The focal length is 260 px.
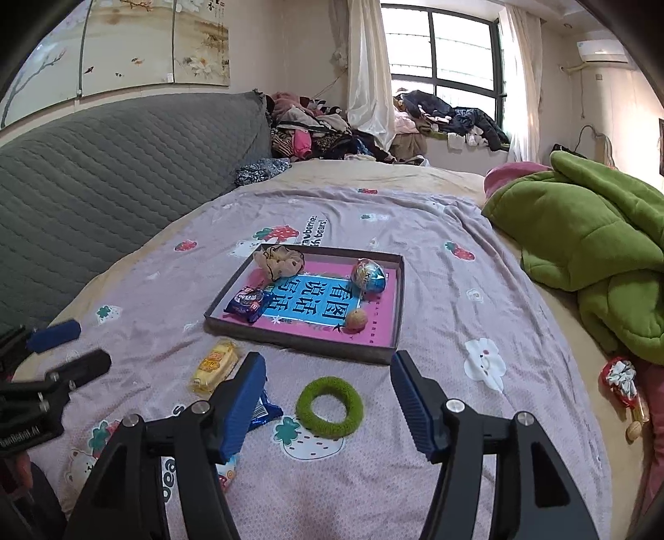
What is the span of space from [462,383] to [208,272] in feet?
1.726

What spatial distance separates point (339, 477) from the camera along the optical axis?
203mm

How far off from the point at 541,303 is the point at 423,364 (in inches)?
12.26

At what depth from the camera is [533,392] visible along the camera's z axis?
242 millimetres

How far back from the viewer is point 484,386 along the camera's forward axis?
272 mm

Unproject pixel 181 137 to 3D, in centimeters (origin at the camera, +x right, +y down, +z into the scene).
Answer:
(-66.0, -68.3, 84.1)

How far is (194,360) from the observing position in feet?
1.104

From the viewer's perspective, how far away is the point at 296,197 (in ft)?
2.831

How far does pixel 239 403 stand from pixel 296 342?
269 mm

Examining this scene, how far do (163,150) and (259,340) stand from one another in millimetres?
952

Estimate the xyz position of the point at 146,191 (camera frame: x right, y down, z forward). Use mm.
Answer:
(-687, -372, 719)

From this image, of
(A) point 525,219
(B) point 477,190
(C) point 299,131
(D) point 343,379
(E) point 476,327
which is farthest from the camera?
(C) point 299,131

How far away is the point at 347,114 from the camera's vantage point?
1.980m

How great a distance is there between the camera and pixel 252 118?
4.352ft

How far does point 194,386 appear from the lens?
29.2 cm

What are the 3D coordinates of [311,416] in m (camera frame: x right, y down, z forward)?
(-0.020, 0.135, 0.252)

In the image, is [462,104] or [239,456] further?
[462,104]

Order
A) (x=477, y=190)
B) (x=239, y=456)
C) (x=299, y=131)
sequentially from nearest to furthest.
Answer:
(x=239, y=456) → (x=477, y=190) → (x=299, y=131)

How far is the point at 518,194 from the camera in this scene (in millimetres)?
516

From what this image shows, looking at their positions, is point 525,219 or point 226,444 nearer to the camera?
point 226,444

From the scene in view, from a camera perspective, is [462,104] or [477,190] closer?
[477,190]

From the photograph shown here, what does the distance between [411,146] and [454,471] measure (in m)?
2.766

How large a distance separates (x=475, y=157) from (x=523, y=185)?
2.271 meters
